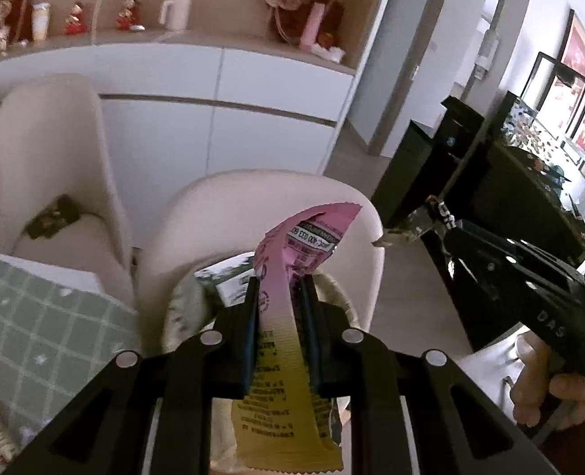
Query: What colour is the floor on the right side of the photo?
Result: Grey
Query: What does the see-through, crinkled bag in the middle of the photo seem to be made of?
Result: Thin clear plastic
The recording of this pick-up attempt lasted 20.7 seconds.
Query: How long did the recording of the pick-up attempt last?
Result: The recording lasted 20.7 seconds.
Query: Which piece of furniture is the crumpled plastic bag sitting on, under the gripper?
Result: Chair
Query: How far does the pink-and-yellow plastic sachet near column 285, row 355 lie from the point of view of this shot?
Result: 8.8 cm
